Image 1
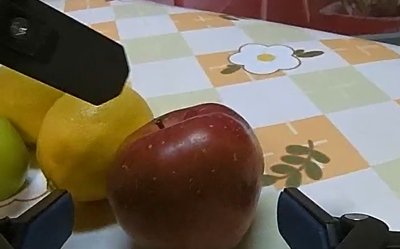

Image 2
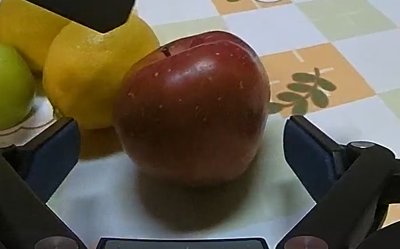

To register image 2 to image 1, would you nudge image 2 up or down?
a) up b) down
b
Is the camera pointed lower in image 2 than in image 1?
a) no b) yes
b
